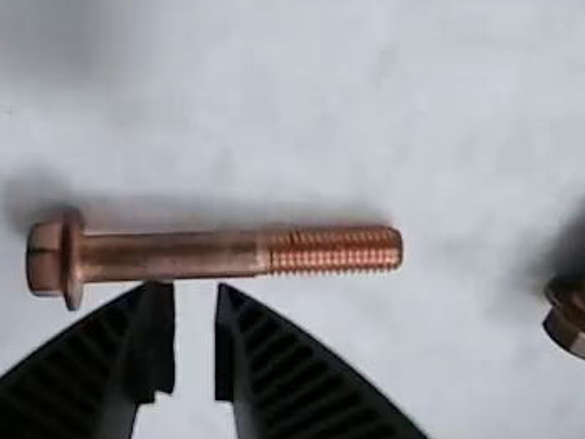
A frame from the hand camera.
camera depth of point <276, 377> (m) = 0.112
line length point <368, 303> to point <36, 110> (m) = 0.086
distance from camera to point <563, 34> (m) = 0.148
